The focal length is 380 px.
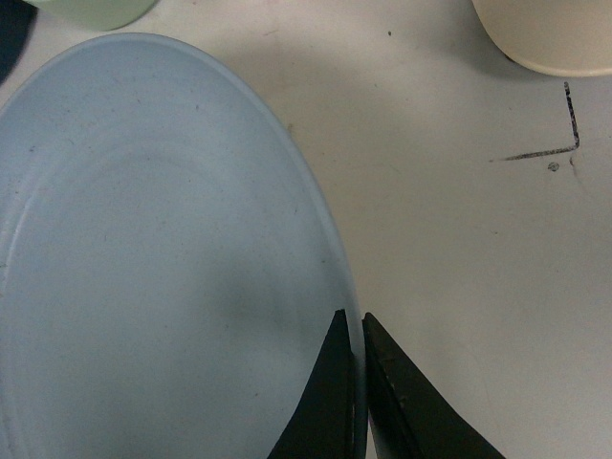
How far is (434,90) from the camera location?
0.650 ft

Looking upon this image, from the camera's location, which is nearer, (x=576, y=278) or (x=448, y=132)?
(x=576, y=278)

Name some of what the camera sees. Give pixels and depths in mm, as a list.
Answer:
- light blue plate (153, 268): 143 mm

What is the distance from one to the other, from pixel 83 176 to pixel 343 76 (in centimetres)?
14.3

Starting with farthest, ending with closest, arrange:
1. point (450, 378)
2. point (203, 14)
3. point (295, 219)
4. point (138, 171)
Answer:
point (203, 14)
point (450, 378)
point (138, 171)
point (295, 219)

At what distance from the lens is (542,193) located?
177 millimetres

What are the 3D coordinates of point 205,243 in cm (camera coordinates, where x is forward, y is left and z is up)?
(13.5, 3.6, -0.3)

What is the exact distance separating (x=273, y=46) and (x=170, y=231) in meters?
0.145

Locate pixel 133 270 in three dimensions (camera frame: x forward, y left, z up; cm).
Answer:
(14.7, 6.7, -1.4)

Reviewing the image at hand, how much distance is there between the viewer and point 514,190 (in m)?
0.181

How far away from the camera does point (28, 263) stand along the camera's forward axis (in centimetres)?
17.5

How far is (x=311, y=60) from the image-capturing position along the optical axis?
220 mm

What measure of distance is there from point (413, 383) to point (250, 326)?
0.065 m

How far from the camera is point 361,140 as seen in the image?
204 millimetres

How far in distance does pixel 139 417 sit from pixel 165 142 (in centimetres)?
10.4

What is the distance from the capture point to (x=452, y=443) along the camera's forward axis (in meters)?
0.061

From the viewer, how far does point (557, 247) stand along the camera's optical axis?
172mm

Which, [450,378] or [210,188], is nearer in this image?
[210,188]
